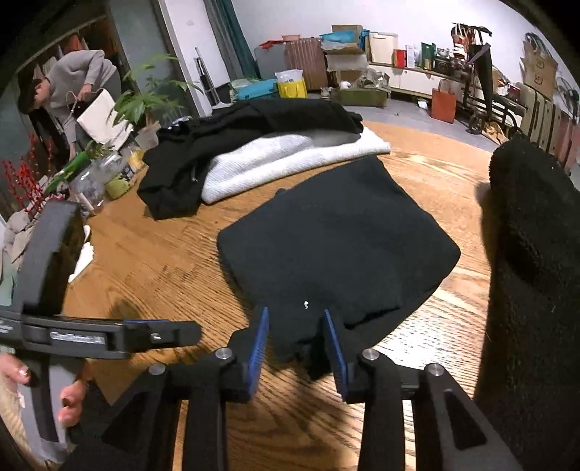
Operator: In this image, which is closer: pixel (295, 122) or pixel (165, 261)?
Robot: pixel (165, 261)
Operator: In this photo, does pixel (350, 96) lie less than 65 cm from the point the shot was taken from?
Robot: no
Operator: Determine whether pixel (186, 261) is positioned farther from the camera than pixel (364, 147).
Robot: no
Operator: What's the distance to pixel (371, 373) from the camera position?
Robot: 6.8 cm
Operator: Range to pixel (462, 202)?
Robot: 25.3 cm
